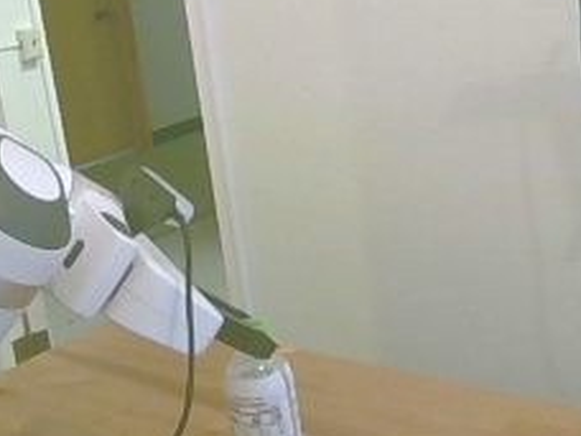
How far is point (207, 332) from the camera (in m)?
0.706
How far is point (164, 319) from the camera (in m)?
0.692
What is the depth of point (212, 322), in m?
0.706
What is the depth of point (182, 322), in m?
0.697
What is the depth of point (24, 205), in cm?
60.2
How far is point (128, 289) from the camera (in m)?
0.688
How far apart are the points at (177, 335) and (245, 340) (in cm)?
12.3
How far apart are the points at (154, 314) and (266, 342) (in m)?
0.158
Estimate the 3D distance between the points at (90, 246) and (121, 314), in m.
0.052
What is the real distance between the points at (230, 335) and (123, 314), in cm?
13.5
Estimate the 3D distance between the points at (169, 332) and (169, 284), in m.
0.035
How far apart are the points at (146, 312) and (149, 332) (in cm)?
1.5
